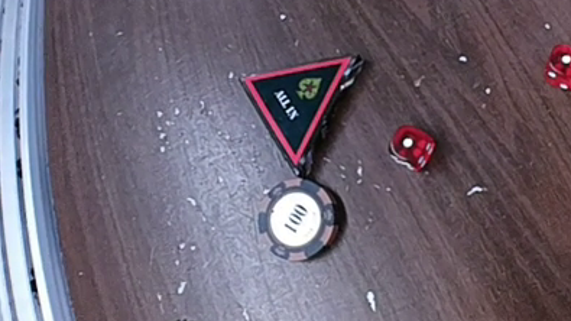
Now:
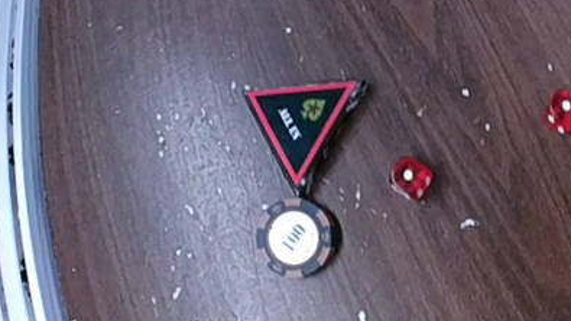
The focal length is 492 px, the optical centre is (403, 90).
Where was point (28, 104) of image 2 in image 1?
[34, 117]
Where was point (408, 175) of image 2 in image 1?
[408, 143]
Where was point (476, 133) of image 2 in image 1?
[476, 98]
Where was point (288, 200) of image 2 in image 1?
[288, 181]
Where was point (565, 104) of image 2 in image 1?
[565, 59]
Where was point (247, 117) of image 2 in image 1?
[245, 104]
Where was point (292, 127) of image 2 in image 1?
[289, 108]
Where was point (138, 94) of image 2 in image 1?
[139, 94]
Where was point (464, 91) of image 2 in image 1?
[462, 58]
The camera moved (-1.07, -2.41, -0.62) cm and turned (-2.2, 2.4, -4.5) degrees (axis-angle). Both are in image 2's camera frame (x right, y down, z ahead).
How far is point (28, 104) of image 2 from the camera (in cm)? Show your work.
In image 1: (34, 117)
Lens distortion: too large to triangulate
Estimated depth ≈ 29.1 cm
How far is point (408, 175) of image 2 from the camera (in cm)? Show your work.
In image 1: (408, 143)
Lens distortion: small
Without the rotation = (408, 143) rotated by (2.2, -2.4, 4.5) degrees = (384, 123)
Shift in y = 123 - 175 = -52 px
Pixels from centre = 123 - 90 = 33 px
Depth = (focal length * move down - pixels from centre * move ahead) / shift = (492 * (-2.41) - 33 * (-0.62)) / (-52) = (-1185.72 - (-20.46)) / (-52) = -1165.26 / (-52) = 22.4 cm
